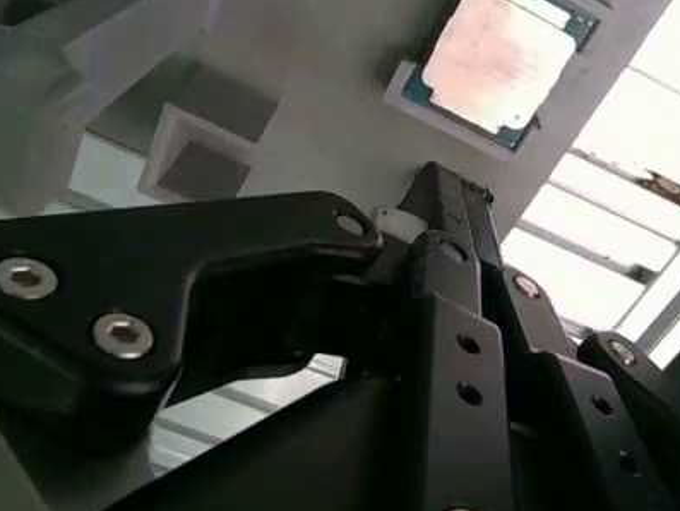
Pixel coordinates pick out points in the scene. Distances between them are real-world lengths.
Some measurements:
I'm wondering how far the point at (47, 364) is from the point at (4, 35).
approximately 87 mm
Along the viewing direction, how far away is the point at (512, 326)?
approximately 115 mm
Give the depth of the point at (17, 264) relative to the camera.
approximately 78 mm
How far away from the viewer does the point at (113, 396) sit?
approximately 70 mm
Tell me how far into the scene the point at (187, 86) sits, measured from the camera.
approximately 246 mm
